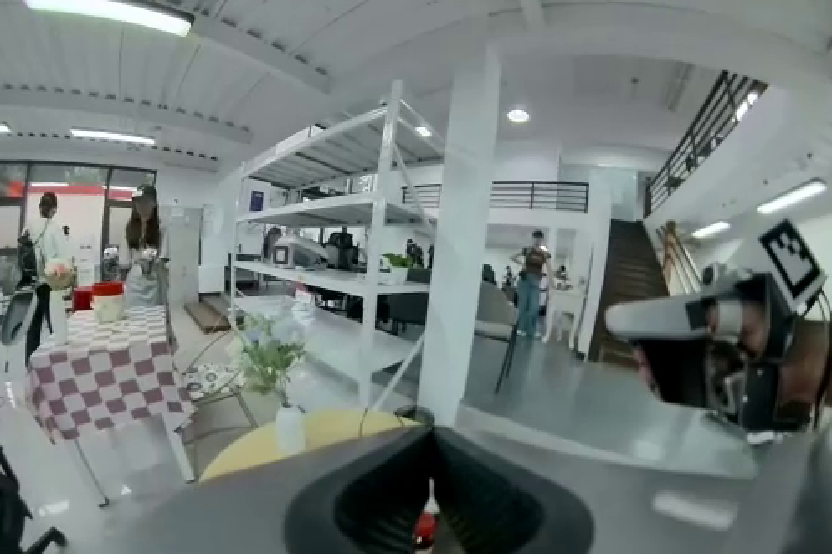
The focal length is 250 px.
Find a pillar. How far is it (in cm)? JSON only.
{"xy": [476, 87], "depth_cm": 123.0}
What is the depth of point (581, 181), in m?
6.287
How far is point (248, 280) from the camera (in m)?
4.966
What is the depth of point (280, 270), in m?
1.603
